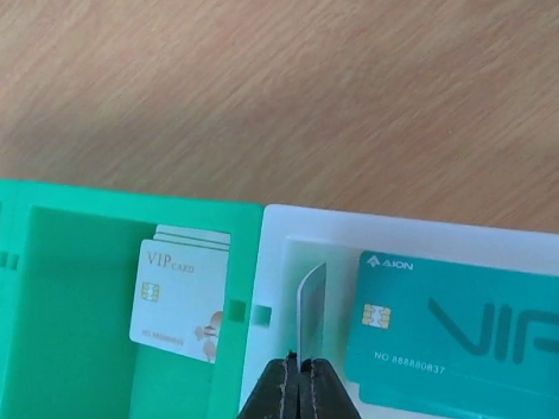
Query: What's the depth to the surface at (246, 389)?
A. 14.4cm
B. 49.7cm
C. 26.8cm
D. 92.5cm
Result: A
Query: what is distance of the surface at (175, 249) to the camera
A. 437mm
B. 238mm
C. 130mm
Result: B
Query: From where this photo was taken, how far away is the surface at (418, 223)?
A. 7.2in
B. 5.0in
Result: B
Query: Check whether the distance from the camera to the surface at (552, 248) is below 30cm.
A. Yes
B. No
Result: A
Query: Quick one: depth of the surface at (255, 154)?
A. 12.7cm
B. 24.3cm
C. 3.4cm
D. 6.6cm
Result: B
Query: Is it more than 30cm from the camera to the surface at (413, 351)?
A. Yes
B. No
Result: B
